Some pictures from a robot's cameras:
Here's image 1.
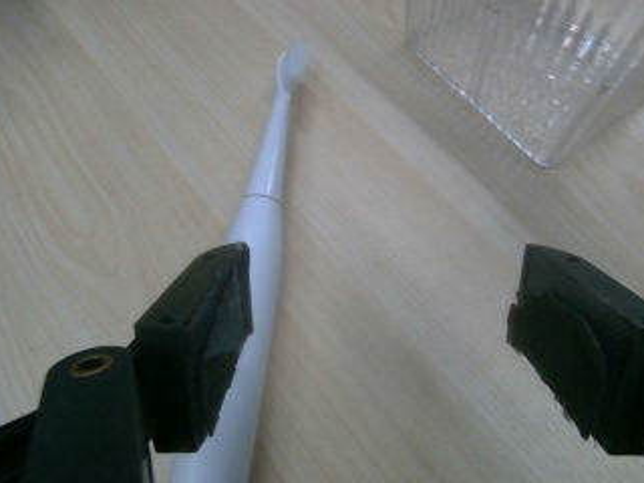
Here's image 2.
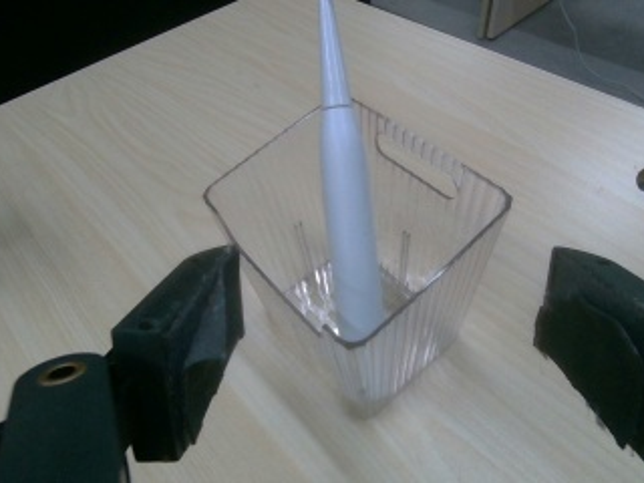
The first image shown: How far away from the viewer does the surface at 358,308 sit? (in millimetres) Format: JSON {"result_mm": 169}
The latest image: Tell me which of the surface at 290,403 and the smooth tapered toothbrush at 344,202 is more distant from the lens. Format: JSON {"result": "surface at 290,403"}
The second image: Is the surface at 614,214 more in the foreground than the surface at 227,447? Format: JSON {"result": false}
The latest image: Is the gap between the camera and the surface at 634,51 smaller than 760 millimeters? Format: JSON {"result": false}
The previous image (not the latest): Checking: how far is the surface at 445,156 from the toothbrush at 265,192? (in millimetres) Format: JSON {"result_mm": 81}
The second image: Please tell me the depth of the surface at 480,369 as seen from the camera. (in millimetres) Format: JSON {"result_mm": 245}
